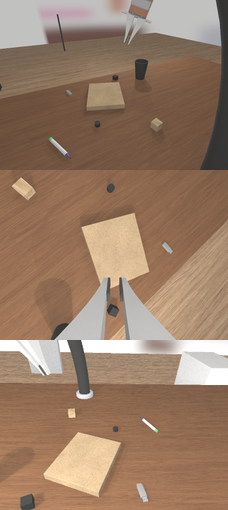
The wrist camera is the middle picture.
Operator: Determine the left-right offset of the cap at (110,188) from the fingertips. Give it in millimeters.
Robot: 11 mm to the left
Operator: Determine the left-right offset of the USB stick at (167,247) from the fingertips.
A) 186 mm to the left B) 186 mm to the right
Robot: B
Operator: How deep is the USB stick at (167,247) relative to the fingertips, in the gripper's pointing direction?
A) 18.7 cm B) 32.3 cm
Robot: B
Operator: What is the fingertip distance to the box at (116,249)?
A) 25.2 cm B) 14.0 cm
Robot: A
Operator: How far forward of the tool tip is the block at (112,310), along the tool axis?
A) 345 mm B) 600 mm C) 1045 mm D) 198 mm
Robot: D
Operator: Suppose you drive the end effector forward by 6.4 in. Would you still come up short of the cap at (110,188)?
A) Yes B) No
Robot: A
